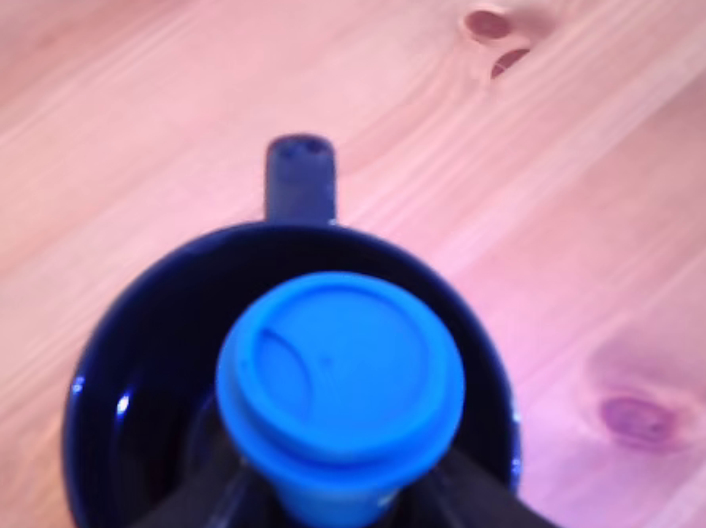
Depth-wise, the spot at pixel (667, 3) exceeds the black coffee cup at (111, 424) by 14.9 cm.
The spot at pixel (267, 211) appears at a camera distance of 15.1 cm.
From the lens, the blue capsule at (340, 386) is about 9.9 cm away.
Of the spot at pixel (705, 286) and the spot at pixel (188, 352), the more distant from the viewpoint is the spot at pixel (705, 286).
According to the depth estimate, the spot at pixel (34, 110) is 24.7 cm from the camera.
